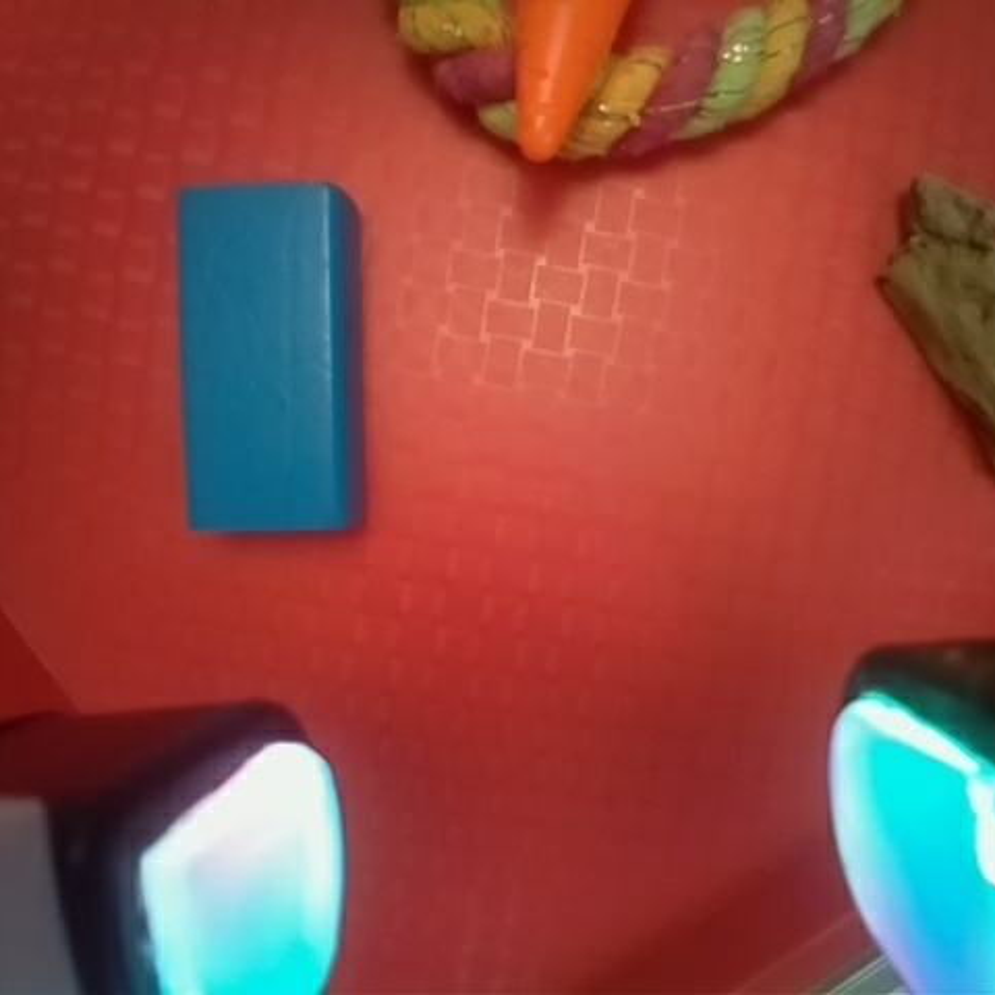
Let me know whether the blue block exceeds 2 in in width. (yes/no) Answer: No.
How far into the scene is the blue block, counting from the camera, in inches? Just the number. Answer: 4.4
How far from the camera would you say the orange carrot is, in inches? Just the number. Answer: 4.0
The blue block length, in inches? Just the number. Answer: 2.3
